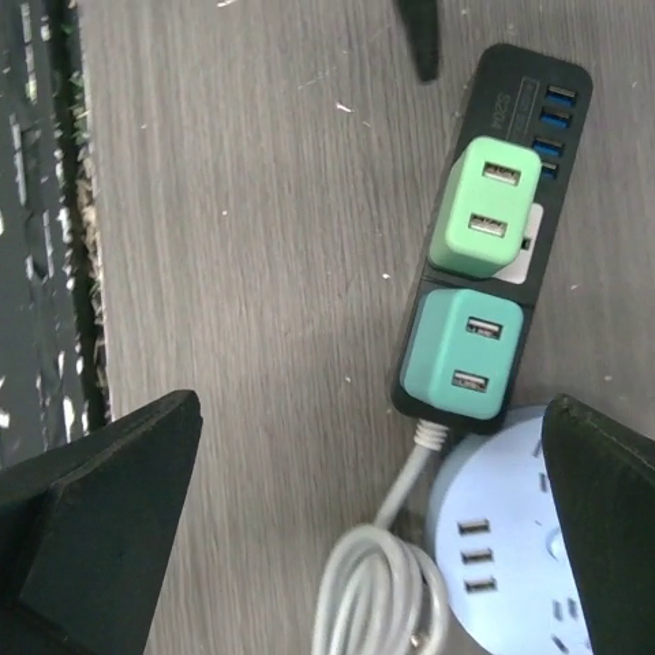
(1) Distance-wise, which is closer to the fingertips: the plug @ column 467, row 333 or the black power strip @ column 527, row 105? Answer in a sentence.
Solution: The jaws are nearer to one of the plug @ column 467, row 333 and the black power strip @ column 527, row 105, namely the plug.
